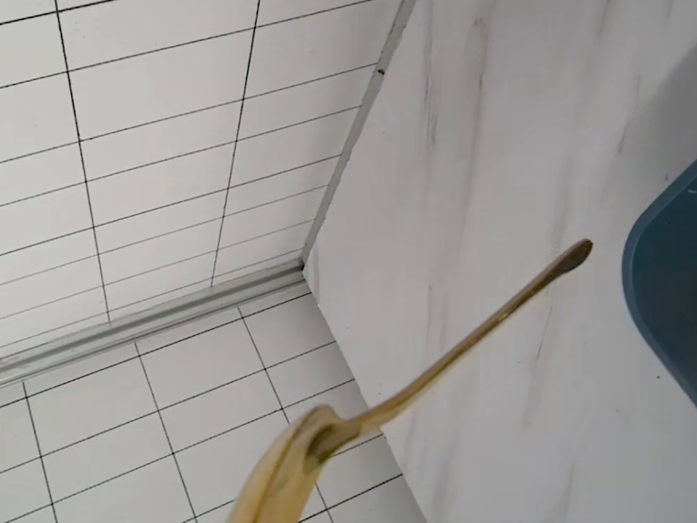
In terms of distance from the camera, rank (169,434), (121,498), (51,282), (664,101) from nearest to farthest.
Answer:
(664,101) < (51,282) < (121,498) < (169,434)

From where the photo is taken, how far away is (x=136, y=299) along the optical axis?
2.564 feet

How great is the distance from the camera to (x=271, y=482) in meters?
0.090

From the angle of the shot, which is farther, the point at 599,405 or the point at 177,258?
the point at 177,258

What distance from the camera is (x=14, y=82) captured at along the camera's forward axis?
38.9 cm

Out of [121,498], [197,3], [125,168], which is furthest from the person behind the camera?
[121,498]

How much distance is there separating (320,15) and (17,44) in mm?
256

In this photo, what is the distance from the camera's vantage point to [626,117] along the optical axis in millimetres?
400

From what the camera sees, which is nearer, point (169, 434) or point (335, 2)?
point (335, 2)

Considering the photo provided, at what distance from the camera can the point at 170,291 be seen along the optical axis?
2.650 ft

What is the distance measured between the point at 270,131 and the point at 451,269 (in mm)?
221

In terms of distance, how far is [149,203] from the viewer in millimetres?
604

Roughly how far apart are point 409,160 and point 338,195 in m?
0.153

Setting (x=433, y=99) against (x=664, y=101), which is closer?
(x=664, y=101)

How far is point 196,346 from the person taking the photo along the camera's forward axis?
33.41 inches

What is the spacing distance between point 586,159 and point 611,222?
41 millimetres

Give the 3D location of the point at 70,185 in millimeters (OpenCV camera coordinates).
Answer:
(-266, -68, 515)

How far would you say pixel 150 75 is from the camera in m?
0.461

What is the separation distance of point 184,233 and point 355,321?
0.247 metres

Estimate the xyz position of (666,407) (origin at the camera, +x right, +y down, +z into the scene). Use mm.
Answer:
(195, 88, 436)

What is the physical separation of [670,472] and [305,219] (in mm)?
506

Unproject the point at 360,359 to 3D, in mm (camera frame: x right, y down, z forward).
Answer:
(8, 122, 801)

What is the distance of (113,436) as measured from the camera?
75.3cm
